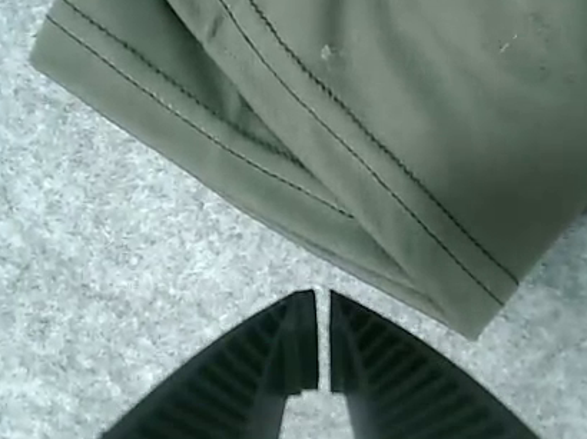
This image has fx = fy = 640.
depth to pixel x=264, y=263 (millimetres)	183
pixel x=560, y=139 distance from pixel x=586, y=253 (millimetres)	32
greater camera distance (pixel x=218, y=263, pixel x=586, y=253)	pixel x=218, y=263
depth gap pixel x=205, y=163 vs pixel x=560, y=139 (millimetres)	23
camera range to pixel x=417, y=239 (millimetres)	163
